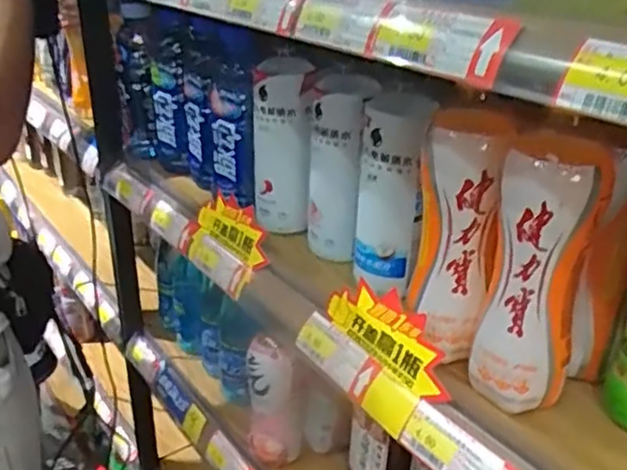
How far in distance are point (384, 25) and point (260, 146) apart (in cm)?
30.5

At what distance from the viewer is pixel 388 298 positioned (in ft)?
1.730

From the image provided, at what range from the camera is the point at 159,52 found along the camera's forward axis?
0.836 m

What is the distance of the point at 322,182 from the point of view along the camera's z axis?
2.108 ft

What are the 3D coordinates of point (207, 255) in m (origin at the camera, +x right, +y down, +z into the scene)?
(-0.116, 0.022, 0.714)

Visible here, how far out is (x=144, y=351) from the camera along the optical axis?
1.020 meters

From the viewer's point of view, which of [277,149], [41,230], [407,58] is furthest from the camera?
[41,230]

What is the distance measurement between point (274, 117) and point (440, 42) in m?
0.317

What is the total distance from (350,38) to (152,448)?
981 mm

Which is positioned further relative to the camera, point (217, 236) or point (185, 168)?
point (185, 168)

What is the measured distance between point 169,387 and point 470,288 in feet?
1.970

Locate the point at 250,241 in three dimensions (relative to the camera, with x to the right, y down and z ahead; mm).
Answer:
(-65, 7, 669)

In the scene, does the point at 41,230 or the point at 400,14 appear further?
the point at 41,230

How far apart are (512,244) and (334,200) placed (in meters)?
0.247

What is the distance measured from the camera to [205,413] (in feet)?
2.938

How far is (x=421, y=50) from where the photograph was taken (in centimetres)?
38.4

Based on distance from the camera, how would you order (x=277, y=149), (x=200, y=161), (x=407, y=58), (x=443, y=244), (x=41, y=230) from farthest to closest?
1. (x=41, y=230)
2. (x=200, y=161)
3. (x=277, y=149)
4. (x=443, y=244)
5. (x=407, y=58)

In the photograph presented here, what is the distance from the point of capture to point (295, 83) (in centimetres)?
65.3

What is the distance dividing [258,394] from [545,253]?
0.429 meters

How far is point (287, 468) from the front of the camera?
797 millimetres

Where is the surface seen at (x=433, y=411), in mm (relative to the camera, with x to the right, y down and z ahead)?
(88, 128, 479)

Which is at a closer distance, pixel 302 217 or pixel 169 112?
pixel 302 217

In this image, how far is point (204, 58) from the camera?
0.763 m
